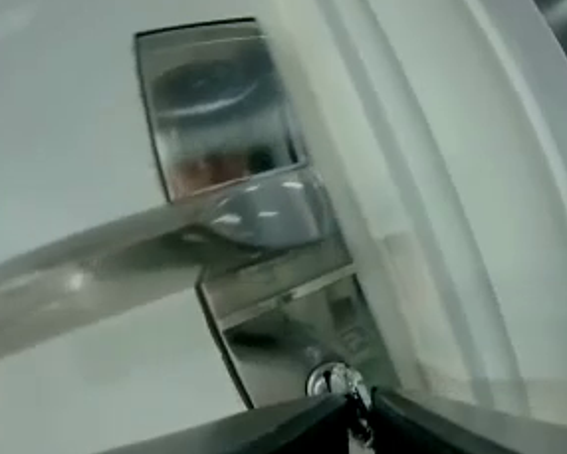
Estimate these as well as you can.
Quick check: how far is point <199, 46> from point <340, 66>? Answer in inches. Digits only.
2.9
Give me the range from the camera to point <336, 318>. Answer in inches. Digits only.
4.7
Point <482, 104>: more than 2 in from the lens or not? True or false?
True
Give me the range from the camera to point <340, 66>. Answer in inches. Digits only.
5.1
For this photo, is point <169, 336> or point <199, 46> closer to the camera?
point <169, 336>
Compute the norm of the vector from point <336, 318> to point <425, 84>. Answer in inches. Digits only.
4.6
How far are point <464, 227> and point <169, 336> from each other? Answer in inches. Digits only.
5.2
